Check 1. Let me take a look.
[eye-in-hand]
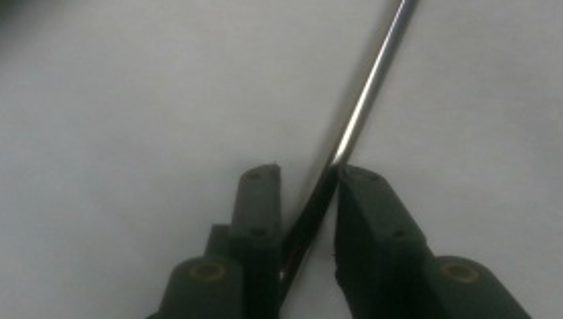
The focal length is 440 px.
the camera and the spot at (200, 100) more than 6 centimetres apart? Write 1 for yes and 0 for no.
1

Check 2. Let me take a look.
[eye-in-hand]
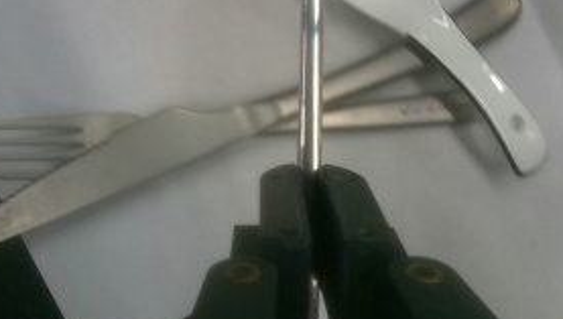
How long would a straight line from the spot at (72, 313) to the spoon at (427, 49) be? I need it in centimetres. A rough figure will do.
16 centimetres

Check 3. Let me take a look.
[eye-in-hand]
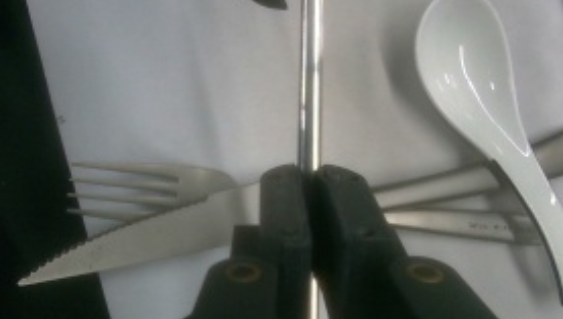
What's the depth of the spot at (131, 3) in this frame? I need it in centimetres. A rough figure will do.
18 centimetres

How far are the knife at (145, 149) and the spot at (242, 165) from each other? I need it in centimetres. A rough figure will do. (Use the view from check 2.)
4 centimetres

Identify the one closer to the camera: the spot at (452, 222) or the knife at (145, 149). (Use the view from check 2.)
The knife at (145, 149)

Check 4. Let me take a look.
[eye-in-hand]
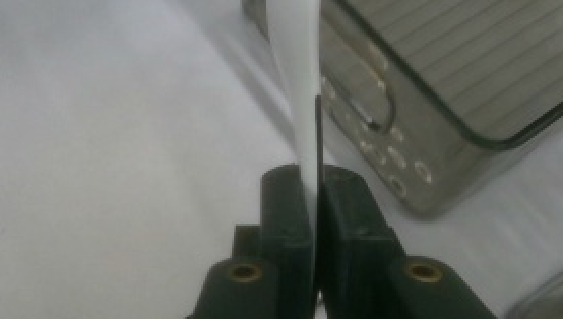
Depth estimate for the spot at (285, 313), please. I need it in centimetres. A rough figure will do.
7 centimetres

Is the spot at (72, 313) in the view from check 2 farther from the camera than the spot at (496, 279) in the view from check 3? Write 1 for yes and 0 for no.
0

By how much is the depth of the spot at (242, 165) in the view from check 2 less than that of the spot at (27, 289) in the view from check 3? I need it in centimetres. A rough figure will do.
4 centimetres

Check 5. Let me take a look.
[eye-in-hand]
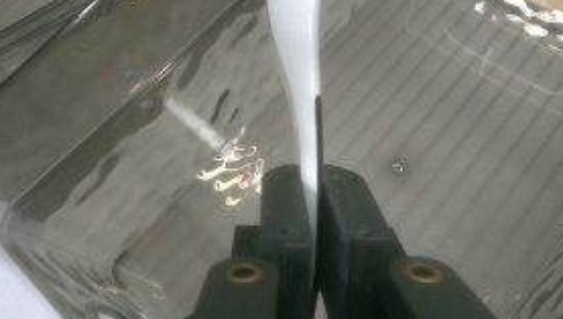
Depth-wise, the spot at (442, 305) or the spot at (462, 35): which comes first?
The spot at (442, 305)

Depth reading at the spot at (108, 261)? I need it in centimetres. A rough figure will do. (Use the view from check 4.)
19 centimetres

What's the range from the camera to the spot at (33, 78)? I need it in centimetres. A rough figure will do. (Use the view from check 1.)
11 centimetres

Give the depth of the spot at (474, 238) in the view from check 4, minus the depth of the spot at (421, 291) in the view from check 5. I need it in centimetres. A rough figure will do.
12 centimetres

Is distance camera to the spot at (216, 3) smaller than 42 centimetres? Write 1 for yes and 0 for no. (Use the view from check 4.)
1

